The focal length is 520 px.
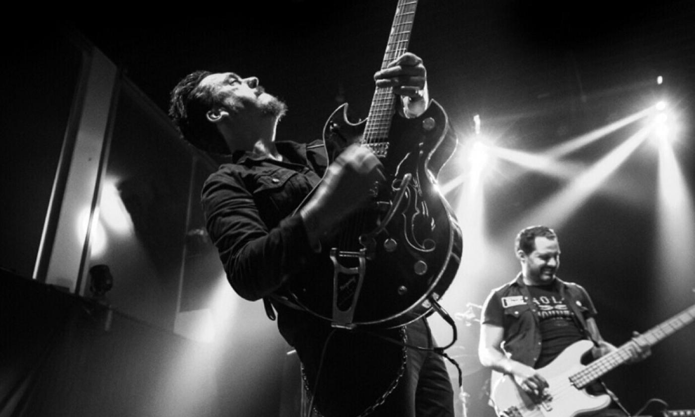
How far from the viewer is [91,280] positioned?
545 centimetres

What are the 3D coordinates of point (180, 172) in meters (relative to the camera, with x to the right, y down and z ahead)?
(-2.52, -0.54, 7.83)

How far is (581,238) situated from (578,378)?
15.9 feet

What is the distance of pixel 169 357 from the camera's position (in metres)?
6.01

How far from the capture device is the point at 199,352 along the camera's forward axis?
6.67m

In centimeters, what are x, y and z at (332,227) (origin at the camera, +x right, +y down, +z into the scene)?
(-4, 5, 131)

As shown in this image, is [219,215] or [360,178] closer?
[360,178]

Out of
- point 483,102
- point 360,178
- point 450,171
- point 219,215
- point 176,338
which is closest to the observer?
point 360,178

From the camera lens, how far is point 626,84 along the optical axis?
271 inches

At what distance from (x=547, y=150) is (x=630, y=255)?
200 centimetres

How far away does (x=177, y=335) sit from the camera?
20.3 ft

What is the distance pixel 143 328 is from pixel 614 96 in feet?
21.9

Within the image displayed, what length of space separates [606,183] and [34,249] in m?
7.66

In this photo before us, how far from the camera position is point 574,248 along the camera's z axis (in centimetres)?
813

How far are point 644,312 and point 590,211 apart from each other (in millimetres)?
1656

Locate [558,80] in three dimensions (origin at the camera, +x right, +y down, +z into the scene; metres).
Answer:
(2.78, -1.69, 6.82)

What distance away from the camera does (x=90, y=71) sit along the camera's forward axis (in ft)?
19.5

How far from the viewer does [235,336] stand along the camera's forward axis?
7.20m

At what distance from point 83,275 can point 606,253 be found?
23.6ft

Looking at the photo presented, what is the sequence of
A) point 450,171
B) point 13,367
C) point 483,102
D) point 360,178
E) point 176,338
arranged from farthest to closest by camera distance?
point 450,171
point 483,102
point 176,338
point 13,367
point 360,178

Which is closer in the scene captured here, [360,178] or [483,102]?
[360,178]

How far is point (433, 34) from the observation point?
608cm
